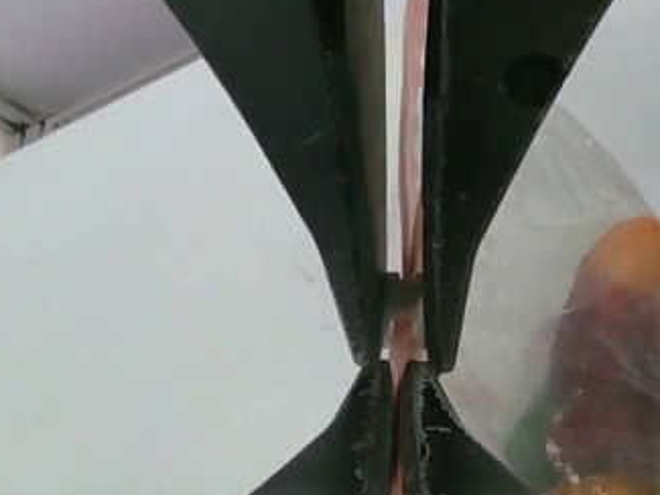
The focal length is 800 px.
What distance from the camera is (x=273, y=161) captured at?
124 millimetres

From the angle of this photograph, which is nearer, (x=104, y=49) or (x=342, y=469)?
(x=342, y=469)

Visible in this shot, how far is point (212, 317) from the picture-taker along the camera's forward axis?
588 millimetres

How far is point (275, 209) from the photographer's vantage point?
599 millimetres

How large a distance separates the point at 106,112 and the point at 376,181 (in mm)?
673

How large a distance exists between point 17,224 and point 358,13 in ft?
2.36

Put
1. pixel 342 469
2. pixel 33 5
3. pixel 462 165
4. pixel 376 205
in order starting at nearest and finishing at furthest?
pixel 342 469 < pixel 462 165 < pixel 376 205 < pixel 33 5

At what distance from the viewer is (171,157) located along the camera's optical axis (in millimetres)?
693

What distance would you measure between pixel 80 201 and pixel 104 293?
0.371ft

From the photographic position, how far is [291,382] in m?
0.52

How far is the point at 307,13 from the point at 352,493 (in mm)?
57

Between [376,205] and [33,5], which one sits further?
[33,5]

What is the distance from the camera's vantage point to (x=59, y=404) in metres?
0.64

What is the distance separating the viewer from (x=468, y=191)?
124 millimetres

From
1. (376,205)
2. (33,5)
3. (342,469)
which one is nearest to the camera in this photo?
(342,469)

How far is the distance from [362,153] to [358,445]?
49 mm

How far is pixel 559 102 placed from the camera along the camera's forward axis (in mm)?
499

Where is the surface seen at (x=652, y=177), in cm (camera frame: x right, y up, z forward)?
(18.6, 4.0, 44.2)

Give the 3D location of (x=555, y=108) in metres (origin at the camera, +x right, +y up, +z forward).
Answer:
(0.143, 0.088, 0.495)

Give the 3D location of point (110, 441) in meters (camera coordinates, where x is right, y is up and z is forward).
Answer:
(-0.159, -0.143, 0.591)

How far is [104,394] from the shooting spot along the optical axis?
61.5 cm

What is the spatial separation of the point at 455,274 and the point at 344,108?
0.133ft
